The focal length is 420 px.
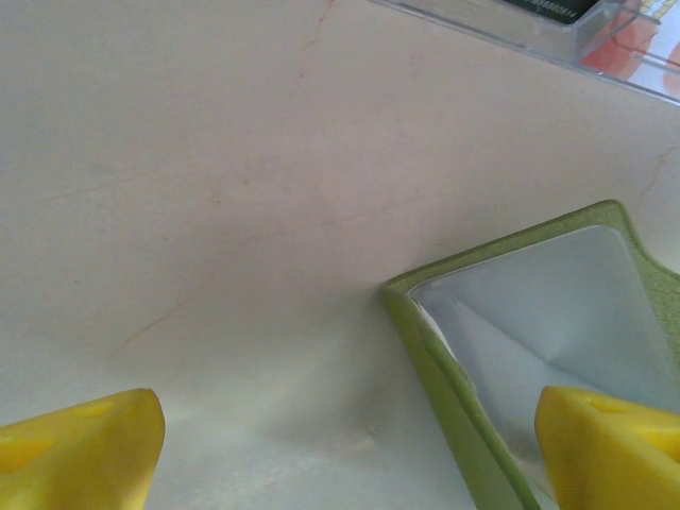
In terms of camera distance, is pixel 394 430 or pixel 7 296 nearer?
pixel 7 296

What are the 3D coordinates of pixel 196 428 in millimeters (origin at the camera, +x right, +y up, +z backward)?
(-47, -57, -136)

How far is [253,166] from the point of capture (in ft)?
0.458

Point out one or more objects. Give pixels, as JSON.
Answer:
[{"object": "clear tray", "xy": [498, 21]}]

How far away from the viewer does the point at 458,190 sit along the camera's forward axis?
161mm

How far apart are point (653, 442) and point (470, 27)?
15.1 centimetres

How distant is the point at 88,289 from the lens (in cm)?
12.7

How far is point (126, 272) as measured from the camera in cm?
12.9

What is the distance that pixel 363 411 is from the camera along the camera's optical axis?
151 millimetres

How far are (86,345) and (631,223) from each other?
0.216 metres

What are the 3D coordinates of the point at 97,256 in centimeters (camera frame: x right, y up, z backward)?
(-7.5, -0.1, -12.7)

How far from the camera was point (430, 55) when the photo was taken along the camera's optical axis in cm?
15.7

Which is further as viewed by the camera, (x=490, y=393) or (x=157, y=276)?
(x=490, y=393)

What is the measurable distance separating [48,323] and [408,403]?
4.83 inches

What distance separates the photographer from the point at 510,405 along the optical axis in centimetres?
16.4

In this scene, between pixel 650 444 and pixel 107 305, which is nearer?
pixel 650 444

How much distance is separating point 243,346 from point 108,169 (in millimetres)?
70

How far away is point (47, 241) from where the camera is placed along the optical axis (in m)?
0.123
